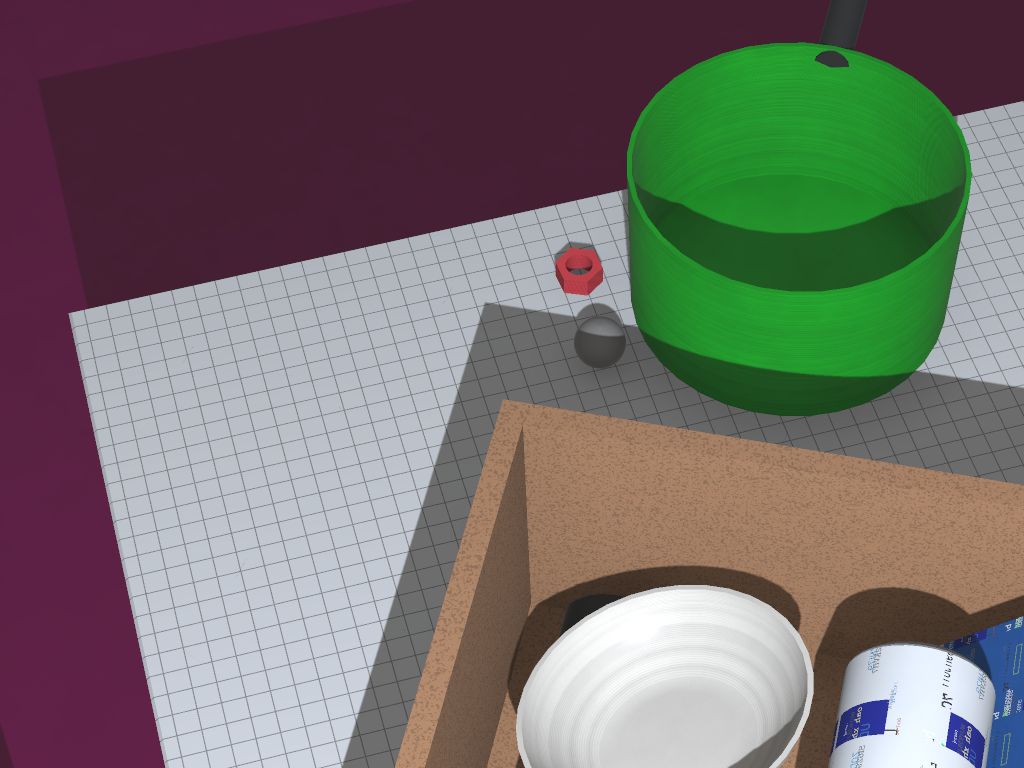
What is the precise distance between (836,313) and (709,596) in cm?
20.6

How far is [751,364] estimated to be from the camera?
4.966ft

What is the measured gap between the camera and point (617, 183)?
9.543 feet

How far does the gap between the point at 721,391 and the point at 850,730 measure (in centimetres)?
34.5

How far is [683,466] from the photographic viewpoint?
1.33 m

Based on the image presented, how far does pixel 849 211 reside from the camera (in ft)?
5.38

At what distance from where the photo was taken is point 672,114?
1.58 metres

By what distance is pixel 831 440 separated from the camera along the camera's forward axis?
5.037ft

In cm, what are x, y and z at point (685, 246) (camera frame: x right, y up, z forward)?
(10.8, 8.6, 162.6)

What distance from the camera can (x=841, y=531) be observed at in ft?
4.42

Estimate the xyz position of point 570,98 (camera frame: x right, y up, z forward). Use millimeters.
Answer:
(67, 328, 2992)

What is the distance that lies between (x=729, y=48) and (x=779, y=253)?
1449 millimetres

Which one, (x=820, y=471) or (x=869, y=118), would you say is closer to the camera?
(x=820, y=471)

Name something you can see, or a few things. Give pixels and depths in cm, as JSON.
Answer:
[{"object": "ball", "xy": [599, 342], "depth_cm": 155.0}]

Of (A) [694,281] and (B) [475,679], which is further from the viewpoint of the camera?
(A) [694,281]

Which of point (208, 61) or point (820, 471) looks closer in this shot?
point (820, 471)

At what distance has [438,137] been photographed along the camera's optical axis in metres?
2.96

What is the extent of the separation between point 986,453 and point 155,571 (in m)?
0.49
